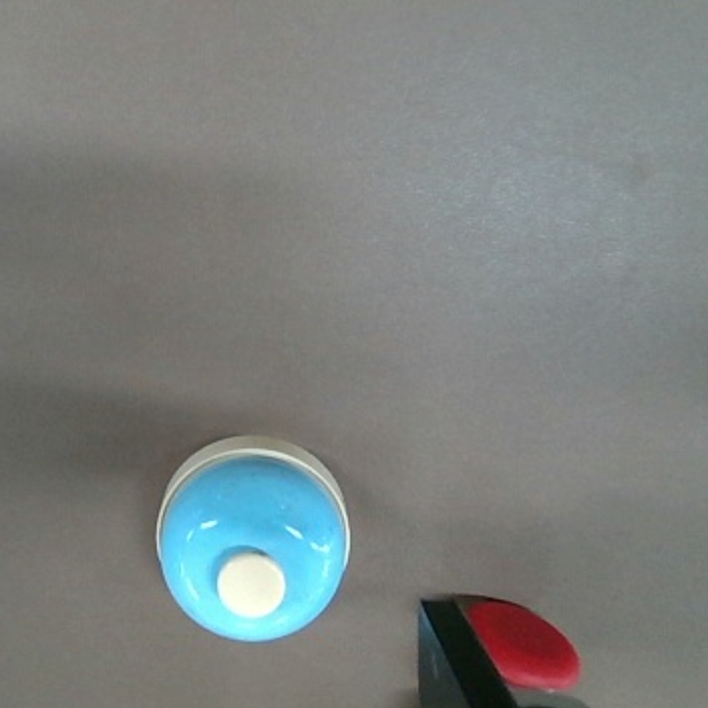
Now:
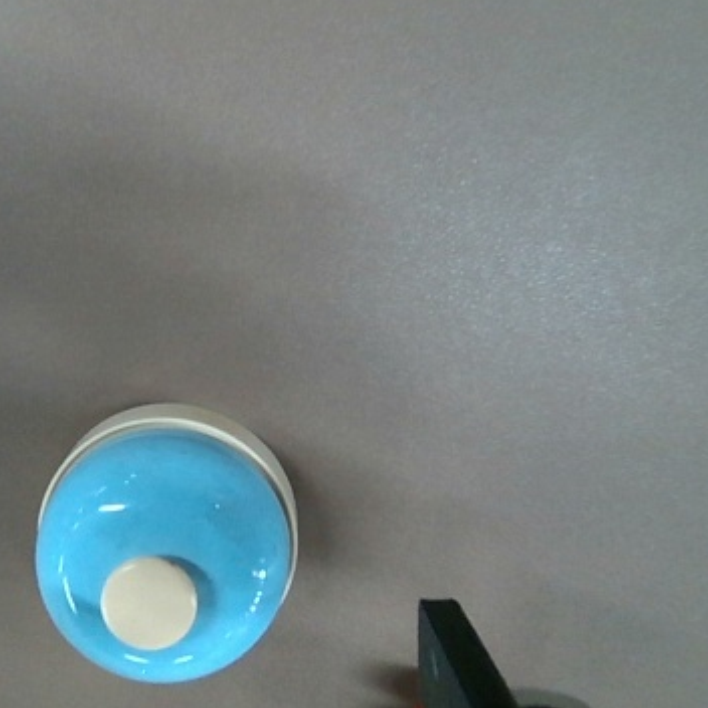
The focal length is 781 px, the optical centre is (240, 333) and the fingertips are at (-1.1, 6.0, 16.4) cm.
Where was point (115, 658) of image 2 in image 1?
[232, 627]
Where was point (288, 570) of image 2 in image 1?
[344, 541]
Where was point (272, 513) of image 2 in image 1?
[324, 503]
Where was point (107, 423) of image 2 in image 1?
[193, 459]
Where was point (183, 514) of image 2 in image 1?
[261, 519]
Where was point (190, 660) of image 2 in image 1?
[285, 620]
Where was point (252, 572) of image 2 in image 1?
[319, 548]
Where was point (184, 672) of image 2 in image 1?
[283, 630]
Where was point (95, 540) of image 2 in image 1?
[203, 546]
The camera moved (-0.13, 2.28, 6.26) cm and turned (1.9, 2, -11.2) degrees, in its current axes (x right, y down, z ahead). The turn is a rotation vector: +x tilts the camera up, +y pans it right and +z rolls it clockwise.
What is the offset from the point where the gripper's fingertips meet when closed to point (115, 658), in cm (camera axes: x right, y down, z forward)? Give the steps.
Match in image 1: (232, 627)
Lens distortion: small
Without the rotation = (232, 627) rotated by (-1.9, -2, 11.2) degrees = (144, 648)
Disparity in x = 144 - 115 = 29 px
Pixels from centre = 144 - 240 = -96 px
Depth = (focal length · move right - pixels from centre · move ahead) / disparity = (781 · (-0.13) - (-96) · 6.26) / 29 = (-101.53 - (-600.96)) / 29 = 499.43 / 29 = 17.2 cm
Right of the camera = (x - centre x) · depth / focal length = (115 - 240) · 17.2 / 781 = -2.8 cm
Down from the camera = (y - centre y) · depth / focal length = (658 - 333) · 17.2 / 781 = 7.2 cm
Offset = (right, down, depth) - fingertips = (-2.8, 7.2, 17.2) - (-1.1, 6.0, 16.4) = (-1.7, 1.2, 0.8) cm
If I closed now, would that point be between the fingertips? maybe
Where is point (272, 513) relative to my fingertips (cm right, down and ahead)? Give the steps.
Match in image 1: (324, 503)
Lens distortion: small
Without the rotation = (324, 503) rotated by (-1.9, -2, 11.2) degrees = (260, 540)
Disparity in y = 540 - 513 = 27 px
Pixels from centre = 540 - 333 = 207 px
Depth = (focal length · move down - pixels from centre · move ahead) / disparity = (781 · 2.28 - 207 · 6.26) / 27 = (1780.68 - 1295.82) / 27 = 484.86 / 27 = 18.0 cm
Right of the camera = (x - centre x) · depth / focal length = (272 - 240) · 18.0 / 781 = 0.7 cm
Down from the camera = (y - centre y) · depth / focal length = (513 - 333) · 18.0 / 781 = 4.1 cm
Offset = (right, down, depth) - fingertips = (0.7, 4.1, 18.0) - (-1.1, 6.0, 16.4) = (1.8, -1.9, 1.6) cm
If I closed now, would that point be between the fingertips? no
